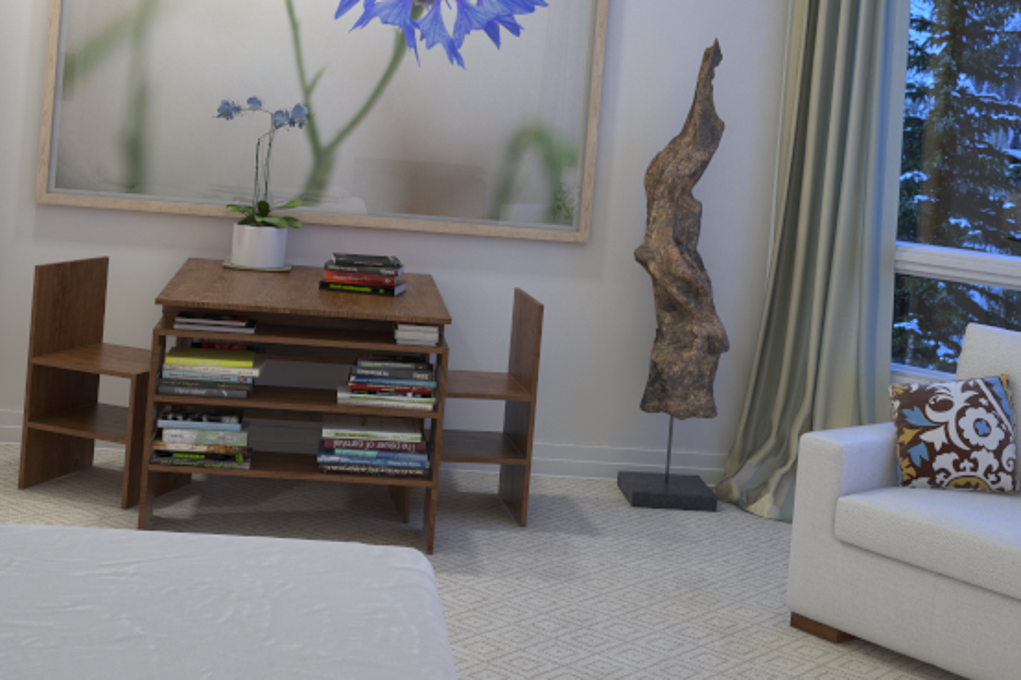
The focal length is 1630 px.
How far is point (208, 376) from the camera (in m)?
4.155
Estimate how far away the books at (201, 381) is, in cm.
415.8
